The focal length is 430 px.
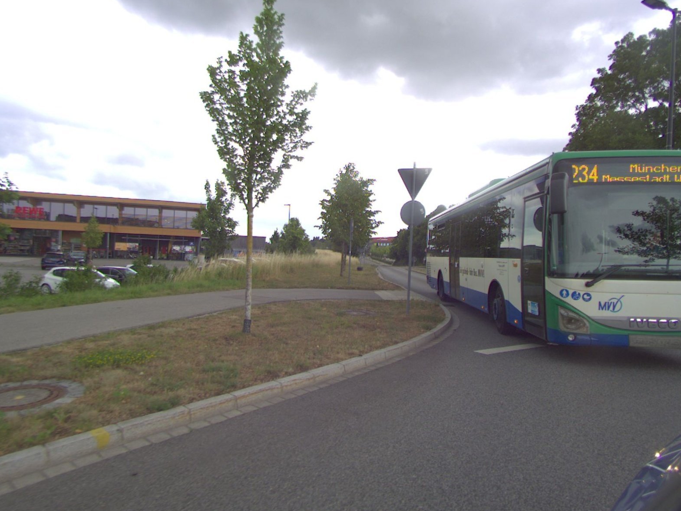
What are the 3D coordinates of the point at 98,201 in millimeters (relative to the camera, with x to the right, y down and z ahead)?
(-34273, -7284, 58790)

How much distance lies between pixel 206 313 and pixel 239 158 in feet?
12.0

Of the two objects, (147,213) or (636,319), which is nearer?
(636,319)

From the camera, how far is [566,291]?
624 cm

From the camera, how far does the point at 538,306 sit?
22.9ft

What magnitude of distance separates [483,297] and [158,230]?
54091 millimetres

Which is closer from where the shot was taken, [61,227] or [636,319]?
[636,319]

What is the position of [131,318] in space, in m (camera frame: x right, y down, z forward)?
(-3.92, 1.14, 7.87)

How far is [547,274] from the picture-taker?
257 inches

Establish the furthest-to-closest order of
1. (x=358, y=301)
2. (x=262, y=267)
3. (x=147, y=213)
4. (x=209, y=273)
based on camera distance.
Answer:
(x=147, y=213) → (x=262, y=267) → (x=209, y=273) → (x=358, y=301)

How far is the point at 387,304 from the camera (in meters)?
12.1

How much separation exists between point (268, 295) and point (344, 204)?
1173 cm

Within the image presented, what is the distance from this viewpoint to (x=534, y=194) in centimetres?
726

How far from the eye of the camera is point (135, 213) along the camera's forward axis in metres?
70.6

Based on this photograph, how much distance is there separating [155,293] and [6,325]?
5266mm

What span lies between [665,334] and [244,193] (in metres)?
6.20

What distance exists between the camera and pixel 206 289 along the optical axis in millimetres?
14069

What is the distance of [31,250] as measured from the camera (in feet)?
174

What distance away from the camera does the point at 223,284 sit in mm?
15539

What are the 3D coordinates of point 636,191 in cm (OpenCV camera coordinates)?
(410, -85, 626)

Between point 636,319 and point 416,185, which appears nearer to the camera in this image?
point 636,319

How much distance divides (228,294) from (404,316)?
5703 mm

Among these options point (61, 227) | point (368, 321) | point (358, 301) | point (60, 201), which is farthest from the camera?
point (60, 201)
